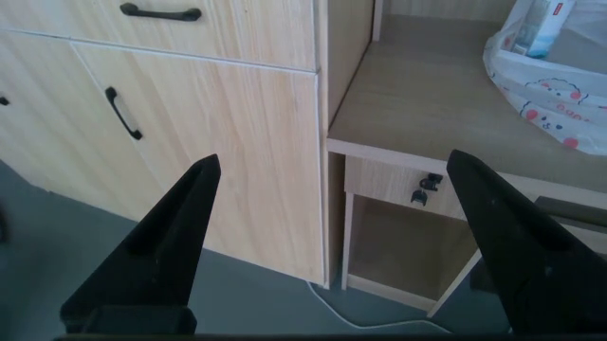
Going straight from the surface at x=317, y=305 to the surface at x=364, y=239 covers 26.4 cm.
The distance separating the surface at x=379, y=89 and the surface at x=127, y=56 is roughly 43.2 cm.
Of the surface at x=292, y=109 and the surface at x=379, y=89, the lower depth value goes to the surface at x=292, y=109.
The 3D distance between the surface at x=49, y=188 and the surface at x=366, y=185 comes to 143.7 cm.
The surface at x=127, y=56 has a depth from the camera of 50.9 cm.
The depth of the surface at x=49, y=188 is 134.0 cm.
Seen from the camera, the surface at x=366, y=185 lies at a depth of 55.9 cm.
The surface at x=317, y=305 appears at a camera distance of 101.3 cm.
